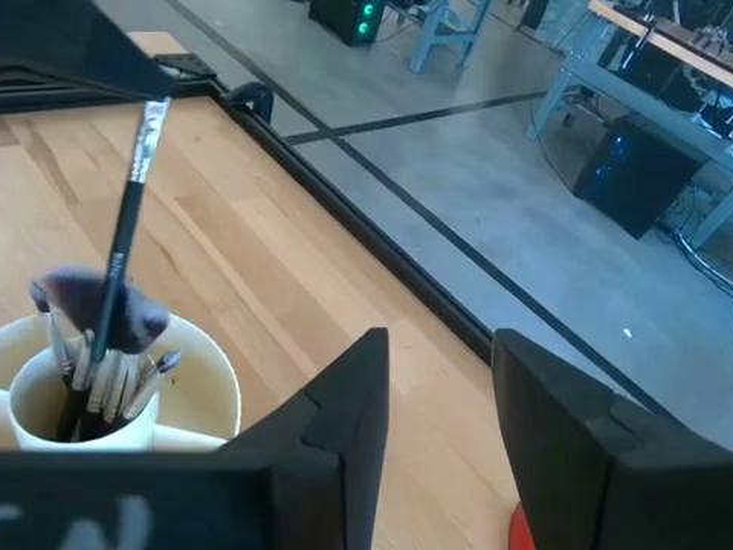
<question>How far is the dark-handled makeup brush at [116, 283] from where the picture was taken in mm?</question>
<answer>243 mm</answer>
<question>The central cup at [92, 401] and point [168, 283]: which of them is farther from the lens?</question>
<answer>point [168, 283]</answer>
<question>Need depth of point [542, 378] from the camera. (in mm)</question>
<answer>78 mm</answer>
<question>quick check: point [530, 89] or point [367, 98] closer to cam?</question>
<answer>point [367, 98]</answer>
